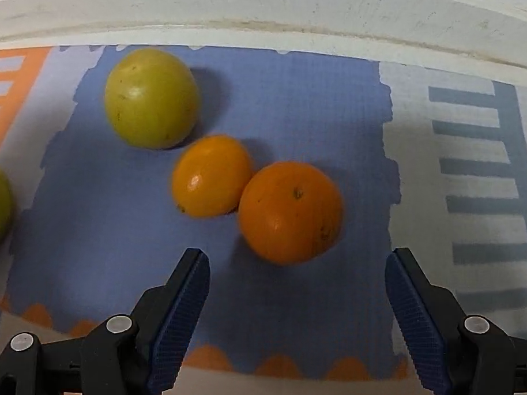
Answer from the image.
Q1. In terms of the image's left and right, which way does the yellow-green round fruit near (152, 98) go to reach the orange near (290, 215)?
A1. right

Q2. Considering only width, is the orange near (290, 215) too wide to pass between fingers opened to 2 centimetres?
A2. yes

